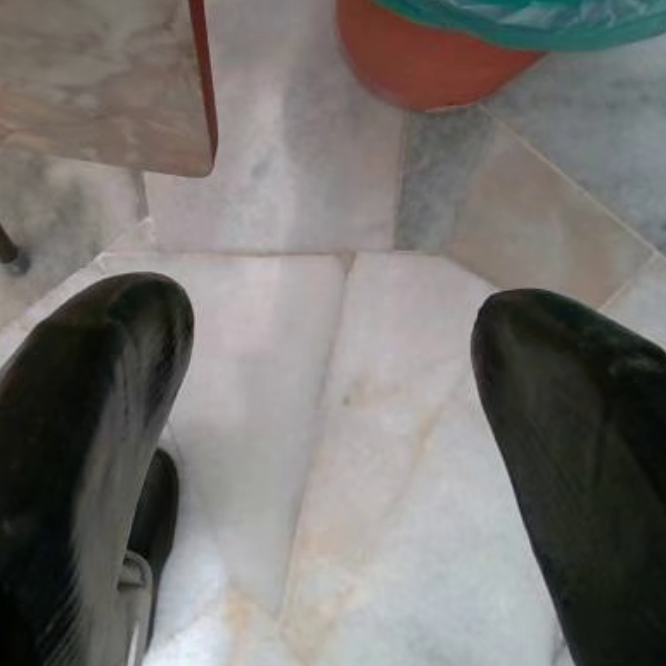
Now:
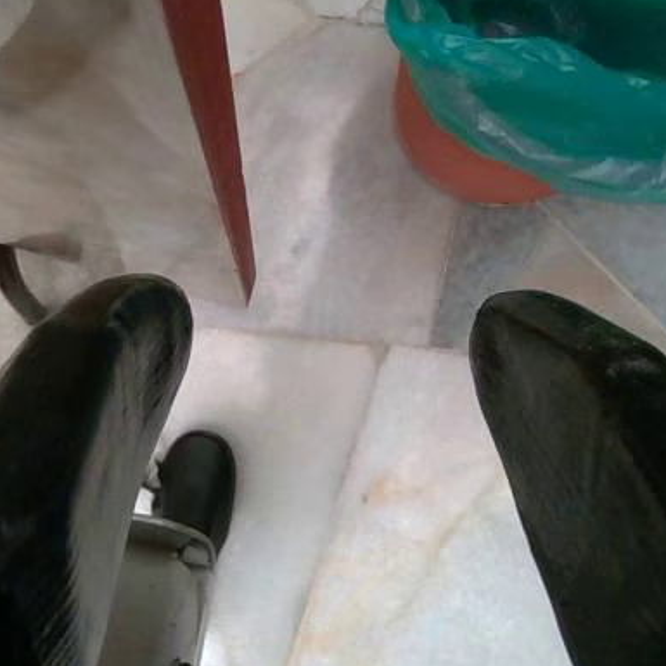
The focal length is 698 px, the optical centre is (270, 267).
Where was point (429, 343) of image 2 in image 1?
[393, 247]
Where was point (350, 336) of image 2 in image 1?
[317, 248]
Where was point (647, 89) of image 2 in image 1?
out of view
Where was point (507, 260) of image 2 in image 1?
[458, 162]
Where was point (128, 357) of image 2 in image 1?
on the gripper
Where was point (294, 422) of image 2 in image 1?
[271, 336]
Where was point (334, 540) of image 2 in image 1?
[321, 444]
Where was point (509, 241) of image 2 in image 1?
[458, 144]
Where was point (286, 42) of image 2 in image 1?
out of view
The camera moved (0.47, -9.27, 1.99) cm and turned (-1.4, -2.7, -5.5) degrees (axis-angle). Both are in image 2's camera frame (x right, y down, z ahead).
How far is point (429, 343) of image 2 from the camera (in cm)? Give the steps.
In image 1: (393, 247)
Lens distortion: small
Without the rotation = (393, 247) rotated by (1.4, 2.7, 5.5) degrees = (429, 243)
Parallax in y = 243 - 343 = -100 px
Pixels from centre = 243 - 267 = -24 px
Depth = (focal length * move down - pixels from centre * move ahead) / parallax = (698 * (-9.27) - (-24) * 1.99) / (-100) = (-6470.46 - (-47.76)) / (-100) = -6422.7 / (-100) = 64.2 cm
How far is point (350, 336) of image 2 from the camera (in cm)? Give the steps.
In image 1: (317, 248)
Lens distortion: small
Without the rotation = (317, 248) rotated by (1.4, 2.7, 5.5) degrees = (353, 237)
Parallax in y = 237 - 336 = -99 px
Pixels from centre = 237 - 267 = -30 px
Depth = (focal length * move down - pixels from centre * move ahead) / parallax = (698 * (-9.27) - (-30) * 1.99) / (-99) = (-6470.46 - (-59.7)) / (-99) = -6410.76 / (-99) = 64.8 cm
